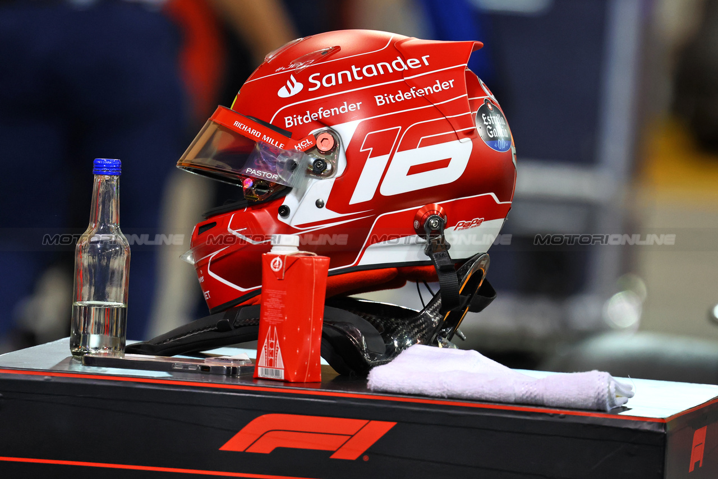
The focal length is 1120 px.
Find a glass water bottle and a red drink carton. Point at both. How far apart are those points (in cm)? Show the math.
Glass water bottle: at (101, 270), depth ≈ 112.3 cm
Red drink carton: at (291, 314), depth ≈ 100.2 cm
Difference across the image ≈ 20.2 cm
Depth difference = 112.3 - 100.2 = 12.1 cm
Straight-line distance = sqrt(difference across the image^2 + depth difference^2) = sqrt(20.2^2 + 12.1^2) = 23.5 cm
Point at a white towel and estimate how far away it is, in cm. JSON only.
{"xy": [494, 381], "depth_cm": 95.3}
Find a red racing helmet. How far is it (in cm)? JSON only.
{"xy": [353, 165], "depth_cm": 112.9}
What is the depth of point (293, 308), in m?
1.00
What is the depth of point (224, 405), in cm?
96.3
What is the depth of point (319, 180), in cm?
113.3
